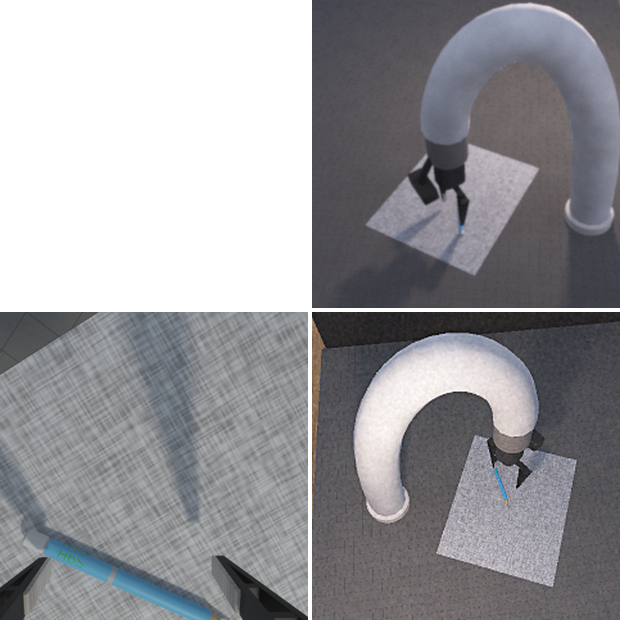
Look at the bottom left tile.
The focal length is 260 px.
Distance the end effector must still advance to draw even with the pen @ 115,576 in centimetres? -> 1.0
The pen @ 115,576 sideways from the fingers: how far in centimetres? Use signs: + is right. -> -0.7
